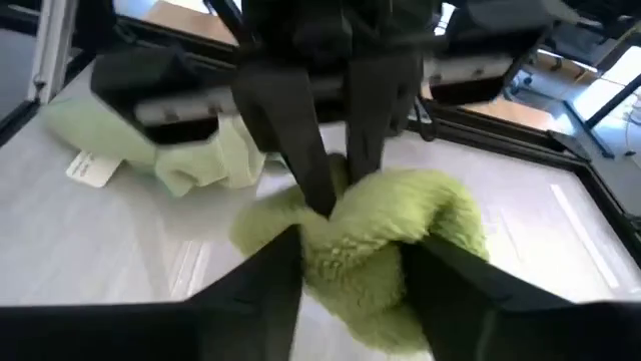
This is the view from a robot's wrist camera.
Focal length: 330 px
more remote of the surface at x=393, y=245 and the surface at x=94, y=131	The surface at x=94, y=131.
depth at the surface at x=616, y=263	39.6 cm.
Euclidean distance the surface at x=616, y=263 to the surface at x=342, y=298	46.6 cm.
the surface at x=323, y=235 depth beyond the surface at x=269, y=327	3.2 cm.
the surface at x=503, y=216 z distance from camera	39.2 cm.
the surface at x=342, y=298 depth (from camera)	9.8 cm.
